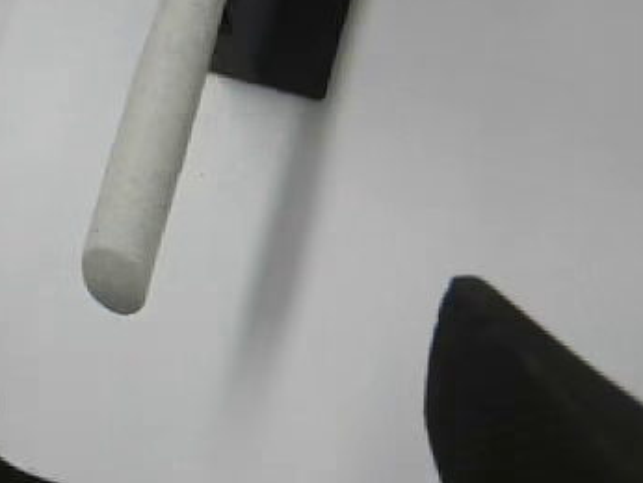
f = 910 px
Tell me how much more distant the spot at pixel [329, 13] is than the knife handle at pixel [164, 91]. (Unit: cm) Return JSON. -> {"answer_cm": 14.3}
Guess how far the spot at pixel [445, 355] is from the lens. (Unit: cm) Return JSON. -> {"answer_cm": 11.9}
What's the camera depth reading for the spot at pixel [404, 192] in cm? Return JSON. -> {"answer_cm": 38.2}
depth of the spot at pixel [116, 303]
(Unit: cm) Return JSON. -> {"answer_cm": 24.5}
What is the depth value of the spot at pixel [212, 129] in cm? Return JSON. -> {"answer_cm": 38.1}
